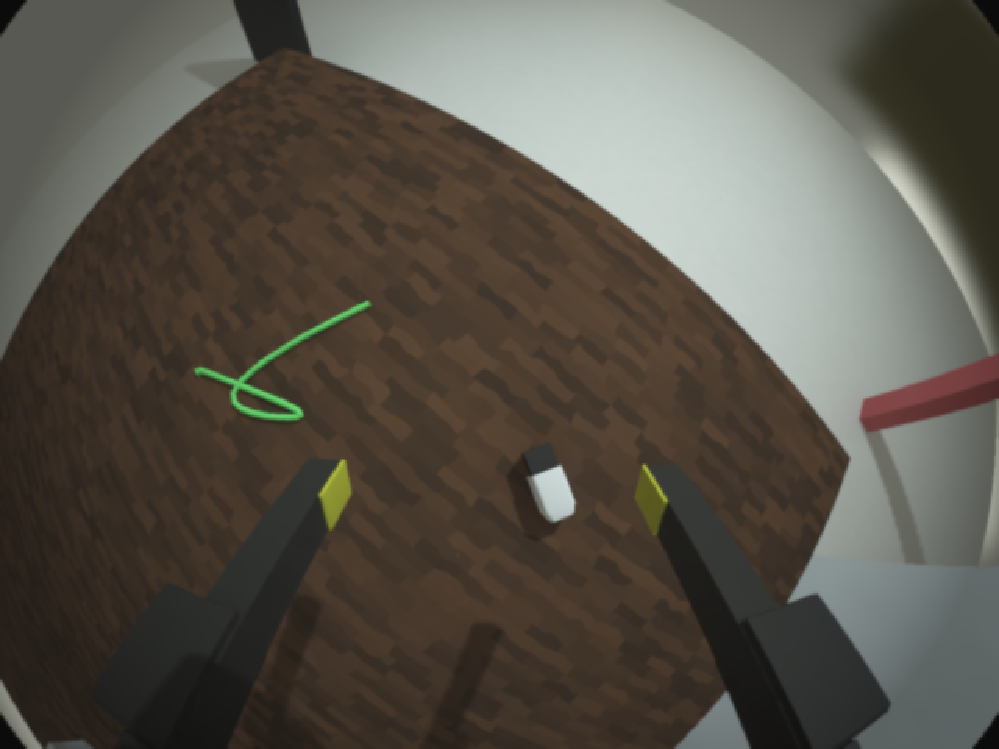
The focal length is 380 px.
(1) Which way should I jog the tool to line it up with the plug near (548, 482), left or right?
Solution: right
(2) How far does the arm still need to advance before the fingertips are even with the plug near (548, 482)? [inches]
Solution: ~2.7 inches
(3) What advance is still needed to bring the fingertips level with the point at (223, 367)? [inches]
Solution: ~4.3 inches
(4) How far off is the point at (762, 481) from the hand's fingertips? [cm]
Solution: ~23.3 centimeters
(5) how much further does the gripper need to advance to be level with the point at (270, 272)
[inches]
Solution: ~5.9 inches
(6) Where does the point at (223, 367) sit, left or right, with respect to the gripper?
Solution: left
